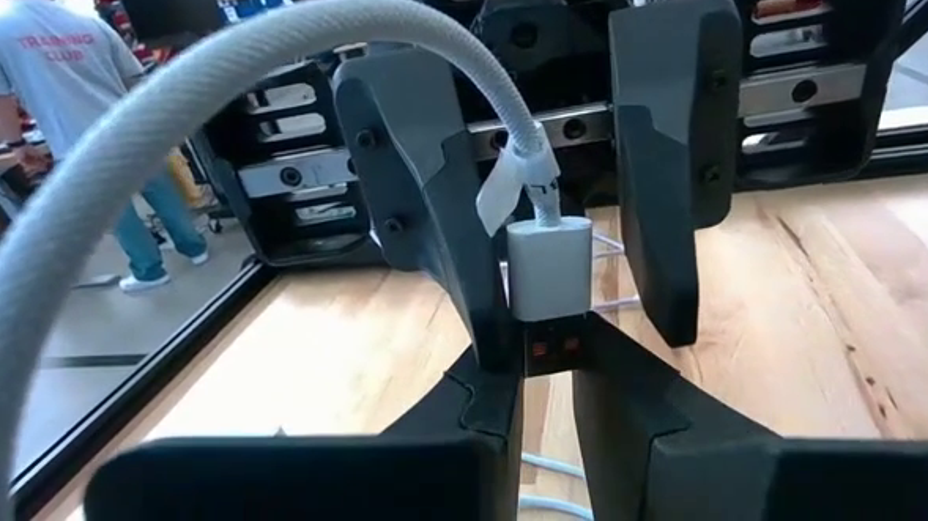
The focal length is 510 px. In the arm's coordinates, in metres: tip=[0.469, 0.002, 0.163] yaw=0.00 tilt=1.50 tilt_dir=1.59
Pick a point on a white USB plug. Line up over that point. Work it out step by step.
White USB plug: pixel (552, 269)
Going straight down, the gripper lands: below the picture
Error right in the picture ≈ 0.004 m
Error up in the picture ≈ -0.015 m, ignoring height (the point only appears above the landing spot because of the viewpoint)
Picture right, in the arm's axes = (cos(yaw), sin(yaw)) = (cos(0.00), sin(0.00)) = (1.000, 0.000)
Picture up, in the arm's axes = (-sin(yaw), cos(yaw)) = (0.000, 1.000)
Move = error right × picture right + error up × picture up = 0.004 × (1.000, 0.000) + (-0.015) × (0.000, 1.000) = (0.004, -0.015) m
New position = tip + move = (0.469, 0.002) + (0.004, -0.015) = (0.473, -0.013) m
Distance to move = √(0.004² + (-0.015)²) = 0.016 m
Lined up before the move (within 0.02 m)? 0.016 < 0.02, so yes
